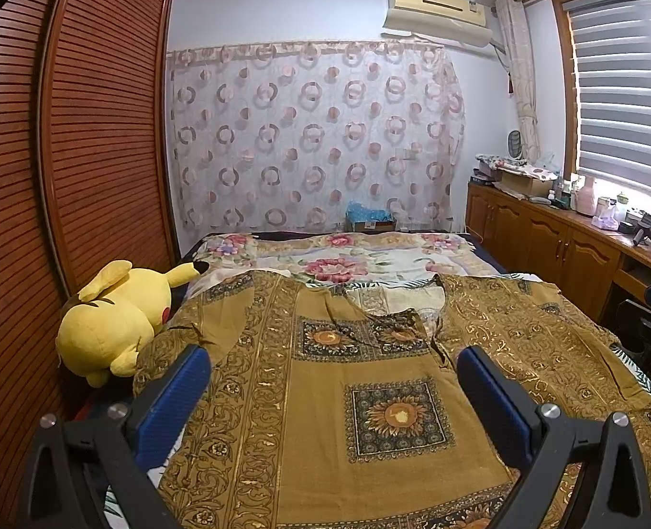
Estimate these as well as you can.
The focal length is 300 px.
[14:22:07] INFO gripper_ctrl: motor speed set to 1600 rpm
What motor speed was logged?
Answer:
The logged motor speed was 1600 rpm.
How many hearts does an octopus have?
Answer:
Three hearts.
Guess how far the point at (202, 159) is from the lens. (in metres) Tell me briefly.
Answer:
The estimated depth of the point at (202, 159) from the camera is 1.97 metres.
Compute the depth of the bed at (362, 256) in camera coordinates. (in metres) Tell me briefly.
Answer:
The distance from the camera to the bed at (362, 256) is 1.35 metres.
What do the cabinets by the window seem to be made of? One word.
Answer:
Wood
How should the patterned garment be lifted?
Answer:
Gently, by both shoulders.
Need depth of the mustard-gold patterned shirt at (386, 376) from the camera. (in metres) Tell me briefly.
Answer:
The mustard-gold patterned shirt at (386, 376) sits 0.32 metres from the camera.
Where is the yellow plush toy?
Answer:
The yellow plush toy is next to the slatted brown doors, at the side of the bed.
